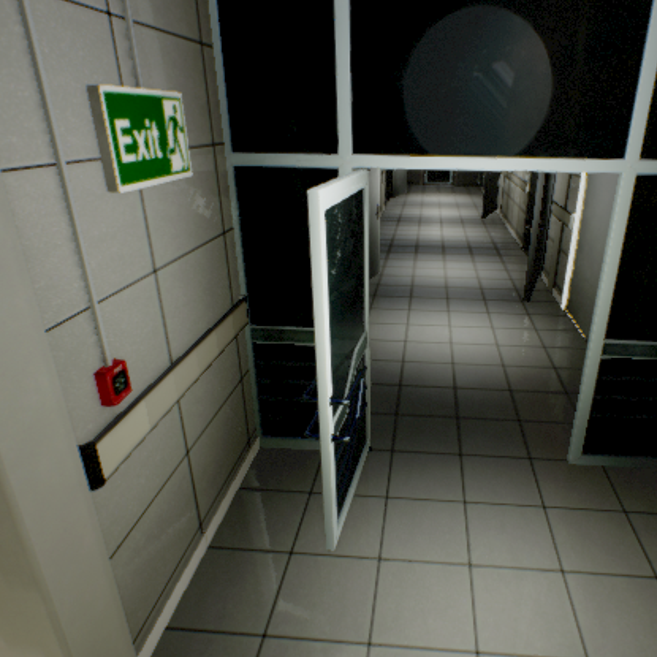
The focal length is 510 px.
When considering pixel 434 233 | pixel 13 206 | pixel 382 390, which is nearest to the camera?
pixel 13 206

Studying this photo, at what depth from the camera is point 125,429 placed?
82.3 inches

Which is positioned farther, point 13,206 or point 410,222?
point 410,222

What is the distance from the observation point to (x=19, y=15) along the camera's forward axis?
1.60m

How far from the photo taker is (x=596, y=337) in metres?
3.03

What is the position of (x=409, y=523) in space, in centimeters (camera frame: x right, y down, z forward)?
(51, 118, 302)

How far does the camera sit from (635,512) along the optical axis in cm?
294

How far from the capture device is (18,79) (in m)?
1.60

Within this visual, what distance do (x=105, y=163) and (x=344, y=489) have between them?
7.00ft

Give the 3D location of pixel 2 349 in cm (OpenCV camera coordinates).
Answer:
(-89, 6, 153)

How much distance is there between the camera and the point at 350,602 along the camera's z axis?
2551 millimetres

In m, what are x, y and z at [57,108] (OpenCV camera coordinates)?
(-0.85, -0.70, 1.76)

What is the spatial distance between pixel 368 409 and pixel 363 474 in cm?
44

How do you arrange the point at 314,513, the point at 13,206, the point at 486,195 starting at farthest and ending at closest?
1. the point at 486,195
2. the point at 314,513
3. the point at 13,206

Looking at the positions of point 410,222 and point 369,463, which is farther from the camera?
point 410,222

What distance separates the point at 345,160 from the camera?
2.94 meters

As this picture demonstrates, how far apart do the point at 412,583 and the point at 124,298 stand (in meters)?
1.99

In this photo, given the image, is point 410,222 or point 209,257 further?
point 410,222

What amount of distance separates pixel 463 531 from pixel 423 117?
7.88 ft

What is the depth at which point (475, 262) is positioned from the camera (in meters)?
8.45

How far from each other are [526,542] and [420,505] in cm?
67

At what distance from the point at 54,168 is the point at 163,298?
2.61 ft

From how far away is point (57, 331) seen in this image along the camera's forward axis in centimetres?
179
